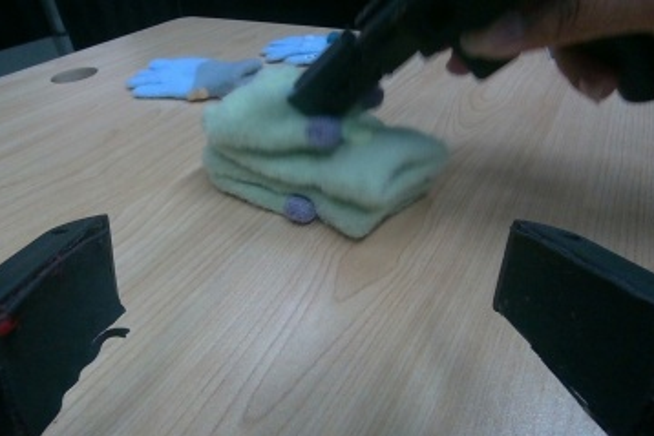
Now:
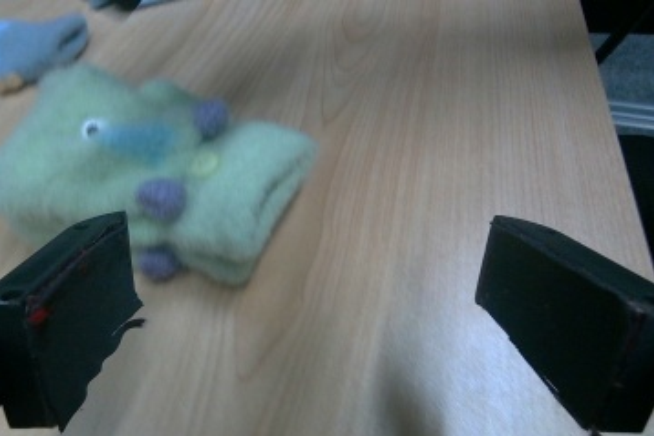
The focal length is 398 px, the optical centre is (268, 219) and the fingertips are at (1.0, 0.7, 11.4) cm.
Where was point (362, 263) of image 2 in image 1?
[454, 250]
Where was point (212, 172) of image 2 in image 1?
[363, 140]
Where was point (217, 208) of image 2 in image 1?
[362, 162]
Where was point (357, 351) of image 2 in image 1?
[437, 304]
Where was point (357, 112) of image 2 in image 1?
[470, 154]
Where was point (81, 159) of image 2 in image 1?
[271, 104]
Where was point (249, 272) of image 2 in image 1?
[367, 231]
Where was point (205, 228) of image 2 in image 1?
[349, 174]
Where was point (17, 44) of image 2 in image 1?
[211, 72]
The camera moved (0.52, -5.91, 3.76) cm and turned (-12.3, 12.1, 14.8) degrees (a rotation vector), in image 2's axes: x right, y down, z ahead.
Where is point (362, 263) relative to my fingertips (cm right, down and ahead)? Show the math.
In image 1: (454, 250)
Lens distortion: small
Corrected for the turn = (454, 250) rotated by (12.3, -12.1, -14.8) degrees = (353, 130)
Disparity in y = 130 - 263 = -133 px
Pixels from centre = 130 - 219 = -89 px
Depth = (focal length * move down - pixels from centre * move ahead) / disparity = (398 * (-5.91) - (-89) * 3.76) / (-133) = (-2352.18 - (-334.64)) / (-133) = -2017.54 / (-133) = 15.2 cm
Right of the camera = (x - centre x) * depth / focal length = (362 - 268) * 15.2 / 398 = 3.6 cm
Down from the camera = (y - centre y) * depth / focal length = (263 - 219) * 15.2 / 398 = 1.7 cm
Offset = (right, down, depth) - fingertips = (3.6, 1.7, 15.2) - (1.0, 0.7, 11.4) = (2.6, 1.0, 3.8) cm
Between the fingers? no
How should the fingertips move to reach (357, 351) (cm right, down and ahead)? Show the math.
In image 1: (437, 304)
Lens distortion: small
Corrected for the turn = (437, 304) rotated by (12.3, -12.1, -14.8) degrees = (348, 183)
Disparity in y = 183 - 351 = -168 px
Pixels from centre = 183 - 219 = -36 px
Depth = (focal length * move down - pixels from centre * move ahead) / disparity = (398 * (-5.91) - (-36) * 3.76) / (-168) = (-2352.18 - (-135.36)) / (-168) = -2216.82 / (-168) = 13.2 cm
Right of the camera = (x - centre x) * depth / focal length = (357 - 268) * 13.2 / 398 = 3.0 cm
Down from the camera = (y - centre y) * depth / focal length = (351 - 219) * 13.2 / 398 = 4.4 cm
Offset = (right, down, depth) - fingertips = (3.0, 4.4, 13.2) - (1.0, 0.7, 11.4) = (2.0, 3.7, 1.8) cm
Between the fingers? no
